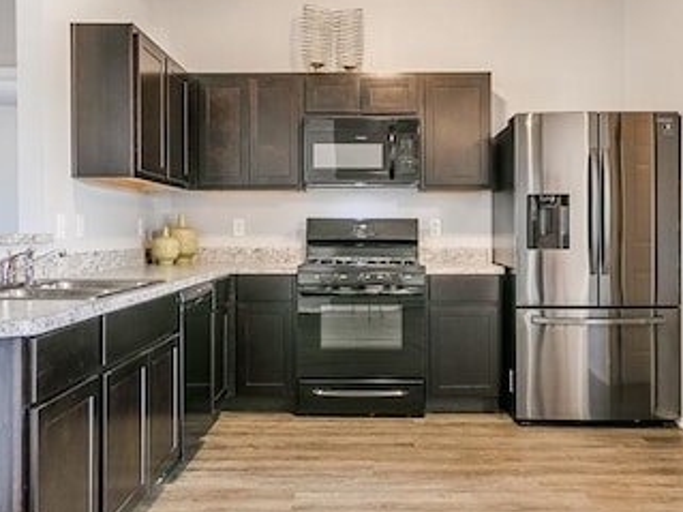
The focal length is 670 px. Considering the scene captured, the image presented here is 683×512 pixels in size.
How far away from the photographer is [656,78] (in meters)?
3.93

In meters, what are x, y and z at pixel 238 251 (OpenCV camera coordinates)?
(-0.68, -0.03, 4.51)

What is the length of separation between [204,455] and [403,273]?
1462 mm

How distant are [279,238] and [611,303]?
211 centimetres

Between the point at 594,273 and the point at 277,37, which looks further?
the point at 277,37

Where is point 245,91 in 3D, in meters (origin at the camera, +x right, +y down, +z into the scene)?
(-0.59, -1.02, 4.16)

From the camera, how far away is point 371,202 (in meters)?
4.45

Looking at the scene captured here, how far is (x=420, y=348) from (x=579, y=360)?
871mm

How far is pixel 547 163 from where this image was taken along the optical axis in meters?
3.62

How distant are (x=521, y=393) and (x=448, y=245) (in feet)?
3.81

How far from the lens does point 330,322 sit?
12.7ft

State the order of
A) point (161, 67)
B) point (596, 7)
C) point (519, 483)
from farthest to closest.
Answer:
point (596, 7), point (161, 67), point (519, 483)

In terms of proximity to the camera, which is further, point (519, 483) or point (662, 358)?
point (662, 358)

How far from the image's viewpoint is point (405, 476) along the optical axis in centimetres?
292

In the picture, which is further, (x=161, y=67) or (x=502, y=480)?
(x=161, y=67)

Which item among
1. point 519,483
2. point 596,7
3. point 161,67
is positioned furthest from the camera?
point 596,7

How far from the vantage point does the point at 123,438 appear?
7.33ft

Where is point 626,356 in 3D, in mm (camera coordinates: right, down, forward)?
(1551, 546, 3627)

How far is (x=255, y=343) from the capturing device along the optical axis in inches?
156

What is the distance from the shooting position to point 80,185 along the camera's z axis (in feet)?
10.9

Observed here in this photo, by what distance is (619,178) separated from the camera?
359cm

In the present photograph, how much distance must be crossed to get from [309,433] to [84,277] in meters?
1.39

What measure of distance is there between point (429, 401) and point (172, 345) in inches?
69.2
